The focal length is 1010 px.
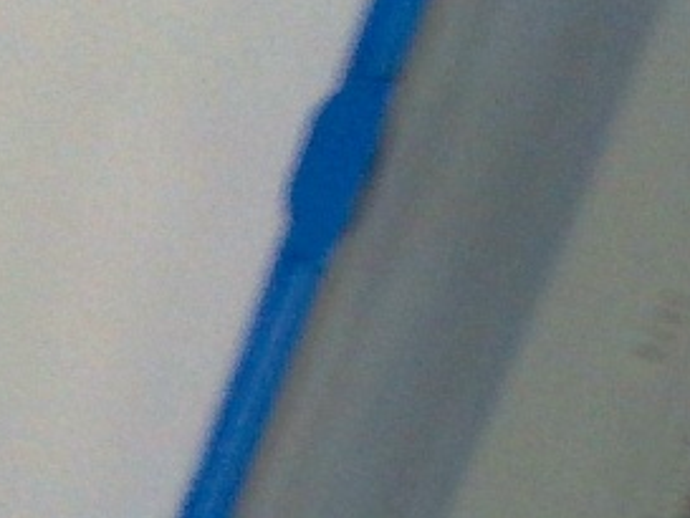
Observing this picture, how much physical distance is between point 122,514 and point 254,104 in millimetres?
203

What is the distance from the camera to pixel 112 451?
468mm

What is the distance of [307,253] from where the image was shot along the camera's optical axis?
0.435m

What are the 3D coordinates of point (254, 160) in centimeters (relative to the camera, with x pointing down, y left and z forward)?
(-4.4, 4.2, 46.2)

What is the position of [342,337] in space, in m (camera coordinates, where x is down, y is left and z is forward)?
(0.031, 0.001, 0.390)

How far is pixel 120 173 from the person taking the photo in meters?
0.451

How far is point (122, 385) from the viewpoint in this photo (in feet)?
1.524

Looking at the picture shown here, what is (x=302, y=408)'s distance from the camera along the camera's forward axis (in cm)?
39.6

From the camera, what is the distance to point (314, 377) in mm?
396

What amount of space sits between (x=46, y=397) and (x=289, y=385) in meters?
0.126

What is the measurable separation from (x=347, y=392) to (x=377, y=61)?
0.472 feet

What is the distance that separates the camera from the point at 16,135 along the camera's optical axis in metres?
0.440

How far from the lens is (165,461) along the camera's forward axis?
0.474 metres

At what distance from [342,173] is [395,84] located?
0.137 feet

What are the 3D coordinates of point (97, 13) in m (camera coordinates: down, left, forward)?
(-0.106, 0.108, 0.440)

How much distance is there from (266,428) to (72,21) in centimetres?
19.5

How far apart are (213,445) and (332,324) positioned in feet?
0.365

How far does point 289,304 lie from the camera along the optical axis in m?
0.438
